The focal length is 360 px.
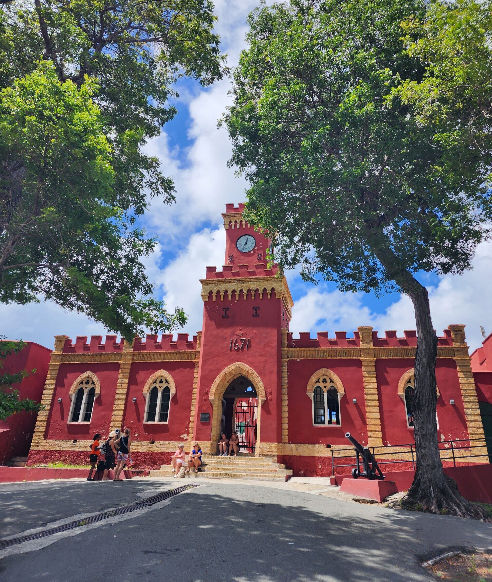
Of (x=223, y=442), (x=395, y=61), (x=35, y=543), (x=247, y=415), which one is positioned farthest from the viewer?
(x=247, y=415)

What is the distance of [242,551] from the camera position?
4.53 metres

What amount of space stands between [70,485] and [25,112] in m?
9.49

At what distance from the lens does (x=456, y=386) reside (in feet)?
54.5

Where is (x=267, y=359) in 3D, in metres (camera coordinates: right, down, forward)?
(1.04, 3.35, 17.67)

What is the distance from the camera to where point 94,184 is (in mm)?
8010

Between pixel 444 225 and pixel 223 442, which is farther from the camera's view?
pixel 223 442

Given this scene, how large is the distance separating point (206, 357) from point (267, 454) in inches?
211

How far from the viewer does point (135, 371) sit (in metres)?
19.6

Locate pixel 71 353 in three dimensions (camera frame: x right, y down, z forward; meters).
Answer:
(-9.96, 3.57, 20.48)

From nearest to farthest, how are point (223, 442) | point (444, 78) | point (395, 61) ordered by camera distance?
point (444, 78) < point (395, 61) < point (223, 442)

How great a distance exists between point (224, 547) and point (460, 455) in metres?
14.8

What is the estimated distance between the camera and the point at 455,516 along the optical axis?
28.2ft

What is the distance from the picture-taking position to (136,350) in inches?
785

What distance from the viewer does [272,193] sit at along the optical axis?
36.8 ft

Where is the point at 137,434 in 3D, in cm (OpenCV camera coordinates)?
(-549, 724, 1813)

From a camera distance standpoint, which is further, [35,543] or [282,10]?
[282,10]

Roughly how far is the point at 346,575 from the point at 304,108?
455 inches

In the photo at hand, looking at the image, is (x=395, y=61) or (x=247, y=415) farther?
(x=247, y=415)

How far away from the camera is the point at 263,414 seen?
16.8 metres

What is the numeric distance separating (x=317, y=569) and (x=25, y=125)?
9079 mm

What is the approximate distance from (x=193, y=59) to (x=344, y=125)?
18.5 ft

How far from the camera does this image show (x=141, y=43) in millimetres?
11907
